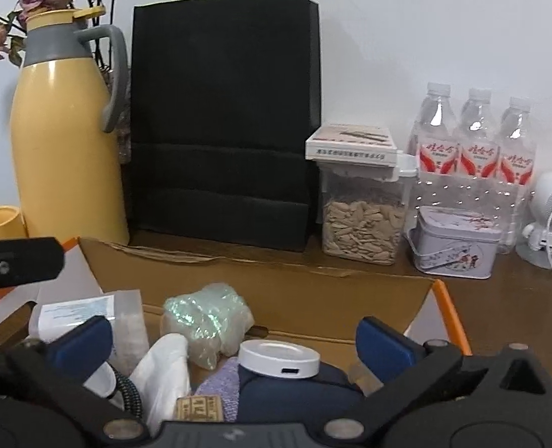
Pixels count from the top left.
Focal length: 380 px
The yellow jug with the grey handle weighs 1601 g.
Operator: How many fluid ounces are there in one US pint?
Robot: There are 16 US fluid ounces in one US pint.
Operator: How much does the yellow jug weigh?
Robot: 1601 g
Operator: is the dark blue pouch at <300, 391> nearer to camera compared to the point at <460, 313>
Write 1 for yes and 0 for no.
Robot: 1
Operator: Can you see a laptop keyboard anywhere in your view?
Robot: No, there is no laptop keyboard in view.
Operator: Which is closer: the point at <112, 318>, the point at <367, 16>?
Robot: The point at <112, 318>
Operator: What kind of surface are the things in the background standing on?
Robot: They are standing on a dark brown tabletop.
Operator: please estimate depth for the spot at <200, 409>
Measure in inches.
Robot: 5.9 inches
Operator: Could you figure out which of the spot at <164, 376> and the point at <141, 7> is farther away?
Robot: The point at <141, 7>
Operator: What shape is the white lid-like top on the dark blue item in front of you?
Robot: It is round, like a short disc.
